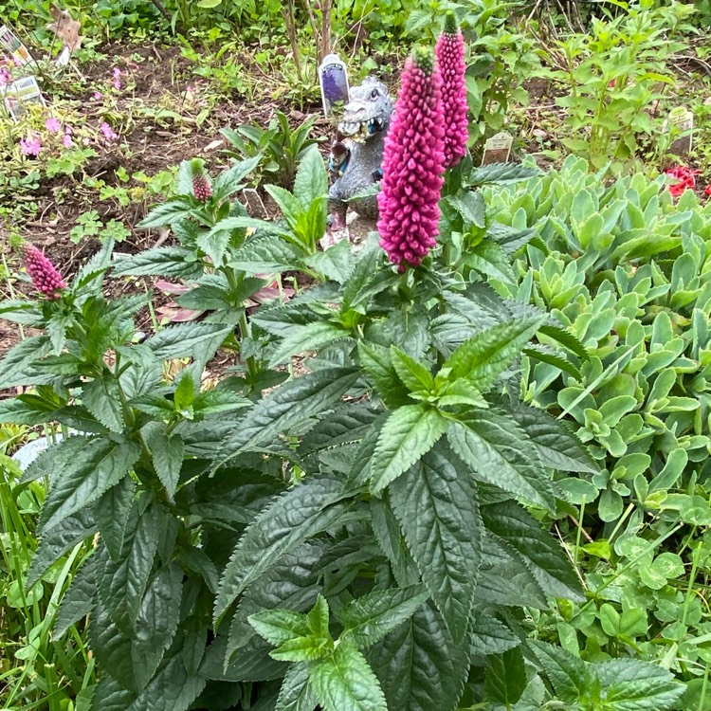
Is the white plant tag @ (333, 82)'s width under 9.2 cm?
yes
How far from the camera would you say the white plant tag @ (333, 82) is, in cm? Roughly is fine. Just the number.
143
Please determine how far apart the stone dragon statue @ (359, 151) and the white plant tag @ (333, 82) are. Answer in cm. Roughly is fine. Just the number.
18
